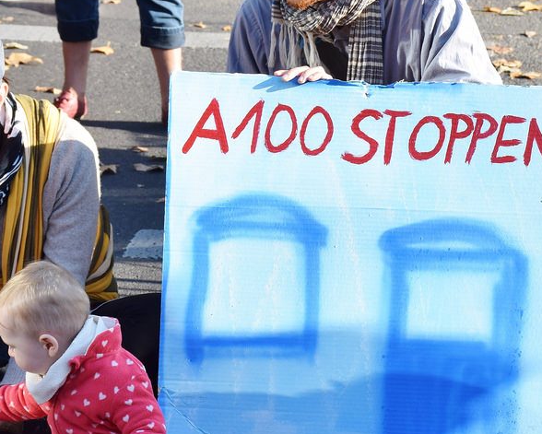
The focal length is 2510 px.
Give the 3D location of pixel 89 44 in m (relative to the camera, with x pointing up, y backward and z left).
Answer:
(0.78, -11.31, 0.82)

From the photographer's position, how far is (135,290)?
8308mm

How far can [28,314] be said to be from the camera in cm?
535

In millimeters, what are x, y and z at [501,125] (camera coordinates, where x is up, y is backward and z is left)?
(213, -5862, -539)

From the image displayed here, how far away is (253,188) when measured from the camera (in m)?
5.94

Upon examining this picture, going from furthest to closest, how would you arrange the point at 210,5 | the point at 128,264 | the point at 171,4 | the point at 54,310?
the point at 210,5
the point at 171,4
the point at 128,264
the point at 54,310

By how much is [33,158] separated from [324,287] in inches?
32.3

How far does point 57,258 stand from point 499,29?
8.85 metres

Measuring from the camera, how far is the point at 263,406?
594 cm

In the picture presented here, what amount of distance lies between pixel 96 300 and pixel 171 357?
2.42 feet

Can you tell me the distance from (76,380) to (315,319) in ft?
2.13

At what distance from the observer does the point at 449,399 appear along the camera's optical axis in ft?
19.2

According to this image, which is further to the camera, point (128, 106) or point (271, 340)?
point (128, 106)

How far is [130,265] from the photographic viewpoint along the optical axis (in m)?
8.70

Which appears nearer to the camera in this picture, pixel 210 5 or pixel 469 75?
pixel 469 75

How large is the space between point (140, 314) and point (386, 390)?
30.7 inches

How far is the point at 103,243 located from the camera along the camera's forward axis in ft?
21.9

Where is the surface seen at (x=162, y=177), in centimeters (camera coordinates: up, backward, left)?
(16, -1038, 45)

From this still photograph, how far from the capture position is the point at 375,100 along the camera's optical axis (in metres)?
5.93

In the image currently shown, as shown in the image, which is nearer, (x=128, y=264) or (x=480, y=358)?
(x=480, y=358)

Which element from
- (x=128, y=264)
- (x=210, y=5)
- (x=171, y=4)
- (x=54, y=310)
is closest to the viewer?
(x=54, y=310)

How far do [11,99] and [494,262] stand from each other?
1.24 metres

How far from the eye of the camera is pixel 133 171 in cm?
1048
